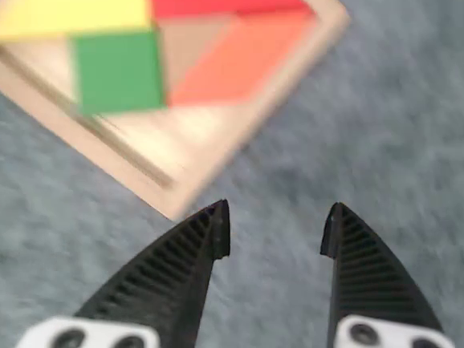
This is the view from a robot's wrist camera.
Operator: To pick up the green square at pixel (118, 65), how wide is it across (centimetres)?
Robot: 3.4
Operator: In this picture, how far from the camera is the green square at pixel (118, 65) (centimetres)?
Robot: 15.3
